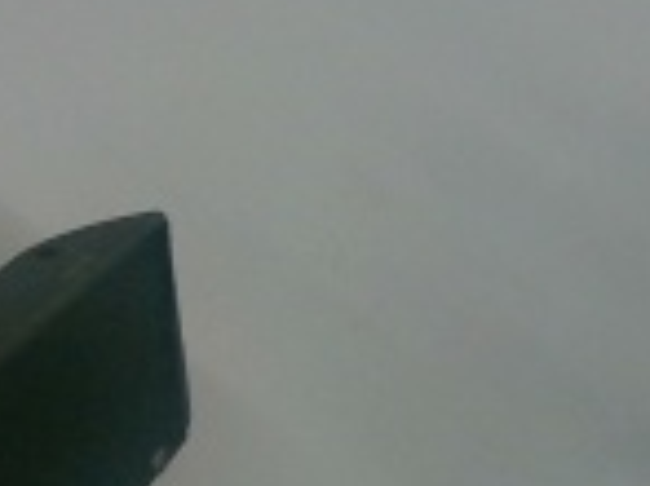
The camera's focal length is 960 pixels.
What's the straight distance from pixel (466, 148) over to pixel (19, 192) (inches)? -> Just about 4.5 inches.
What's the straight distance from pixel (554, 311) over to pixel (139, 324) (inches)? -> Just about 6.1 inches.
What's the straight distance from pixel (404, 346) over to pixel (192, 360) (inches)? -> Just about 1.9 inches.
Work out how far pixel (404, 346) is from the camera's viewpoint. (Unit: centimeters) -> Roughly 22.8 centimeters.
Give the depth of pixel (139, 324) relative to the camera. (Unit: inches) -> The depth is 3.4 inches.
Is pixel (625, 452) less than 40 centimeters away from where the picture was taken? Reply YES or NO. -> YES.
